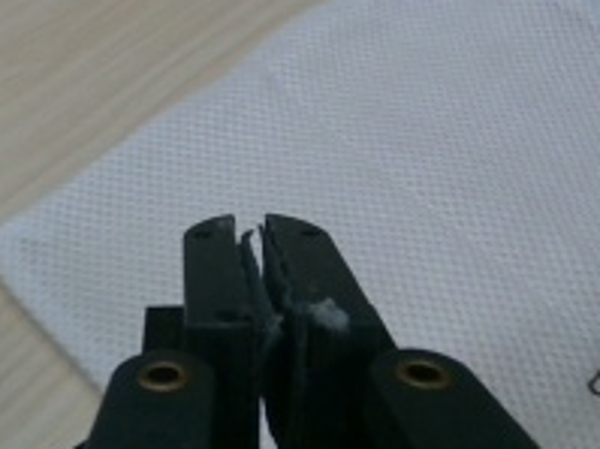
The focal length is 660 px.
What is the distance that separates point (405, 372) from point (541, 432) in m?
0.174

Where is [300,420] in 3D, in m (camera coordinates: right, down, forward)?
(0.000, 0.024, 0.081)

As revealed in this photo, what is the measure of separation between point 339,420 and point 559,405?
177mm

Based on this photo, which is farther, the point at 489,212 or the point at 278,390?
the point at 489,212

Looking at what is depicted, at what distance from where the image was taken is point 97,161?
0.870 feet

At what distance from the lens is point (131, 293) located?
0.237m

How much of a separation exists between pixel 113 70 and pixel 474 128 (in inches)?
6.35

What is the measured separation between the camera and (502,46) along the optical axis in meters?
0.318

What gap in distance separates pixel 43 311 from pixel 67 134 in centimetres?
8.3

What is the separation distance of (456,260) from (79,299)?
0.142m

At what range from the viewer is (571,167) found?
286 millimetres

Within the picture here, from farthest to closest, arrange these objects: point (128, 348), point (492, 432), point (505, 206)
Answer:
point (505, 206)
point (128, 348)
point (492, 432)

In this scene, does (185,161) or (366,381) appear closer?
(366,381)

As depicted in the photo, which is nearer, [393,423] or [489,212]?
[393,423]

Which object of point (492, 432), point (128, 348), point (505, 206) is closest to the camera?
point (492, 432)

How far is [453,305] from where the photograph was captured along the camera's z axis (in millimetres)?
249

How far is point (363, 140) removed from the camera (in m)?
0.284

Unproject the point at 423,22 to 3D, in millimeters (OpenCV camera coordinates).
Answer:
(57, -96, 322)

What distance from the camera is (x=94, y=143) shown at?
0.886 feet

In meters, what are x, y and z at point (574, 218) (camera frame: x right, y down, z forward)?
(0.105, -0.002, 0.273)

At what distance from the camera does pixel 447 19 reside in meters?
0.325

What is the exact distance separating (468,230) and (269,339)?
0.193m

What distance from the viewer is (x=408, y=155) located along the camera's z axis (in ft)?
0.924
